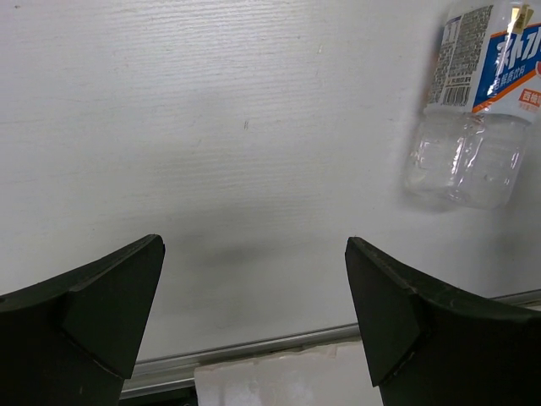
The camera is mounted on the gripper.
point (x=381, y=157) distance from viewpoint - 29.1 centimetres
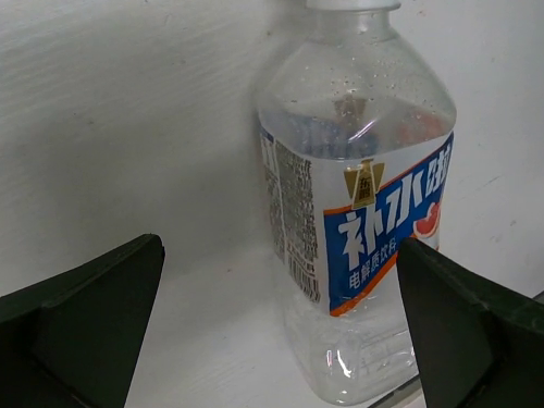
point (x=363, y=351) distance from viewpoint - 19.3 centimetres
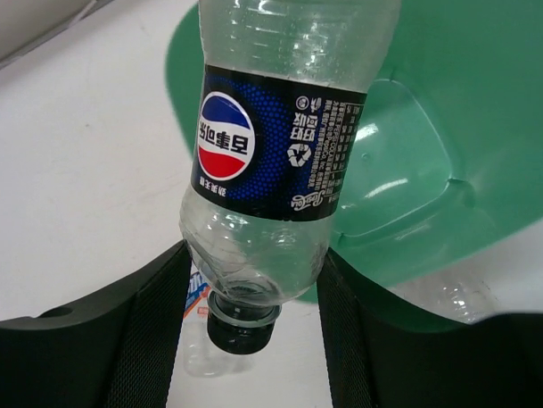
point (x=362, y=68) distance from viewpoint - 9.7 centimetres
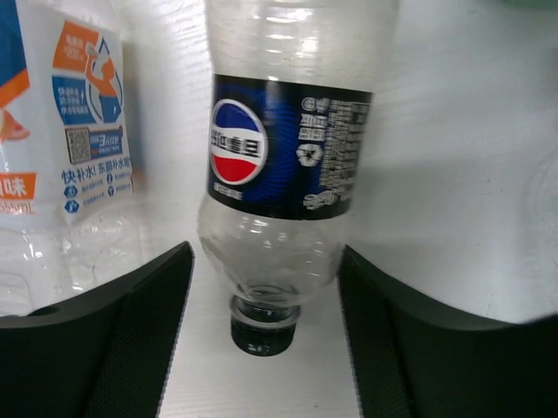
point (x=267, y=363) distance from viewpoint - 19.5 centimetres
